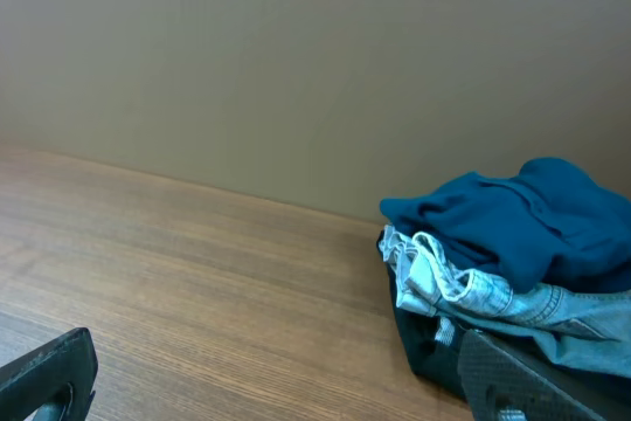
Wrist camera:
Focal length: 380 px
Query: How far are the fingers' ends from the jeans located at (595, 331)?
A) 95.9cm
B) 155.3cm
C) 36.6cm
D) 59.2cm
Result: C
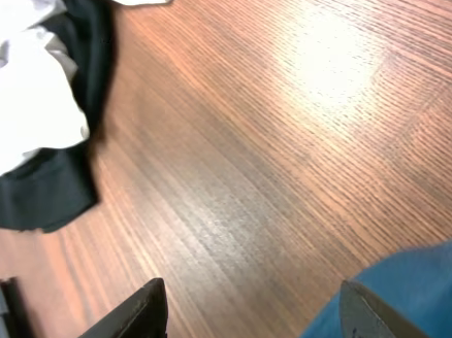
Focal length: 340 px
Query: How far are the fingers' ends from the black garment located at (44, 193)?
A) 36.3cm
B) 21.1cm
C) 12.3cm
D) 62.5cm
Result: A
